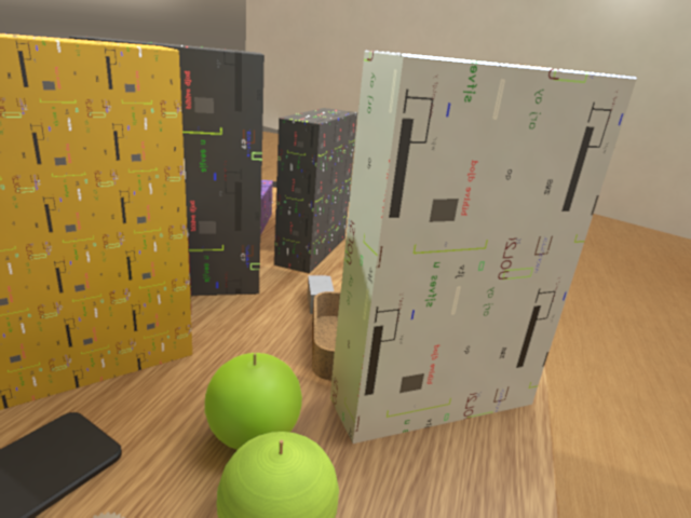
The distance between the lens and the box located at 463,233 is 35.7 centimetres.
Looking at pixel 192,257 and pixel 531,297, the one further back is pixel 192,257.
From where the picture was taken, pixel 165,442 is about 39.3 centimetres away.
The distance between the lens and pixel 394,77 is 29.7 centimetres.
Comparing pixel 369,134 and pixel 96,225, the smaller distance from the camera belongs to pixel 369,134.
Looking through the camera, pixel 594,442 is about 138.1 centimetres away.
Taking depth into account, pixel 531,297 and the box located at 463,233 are 10.6 centimetres apart.
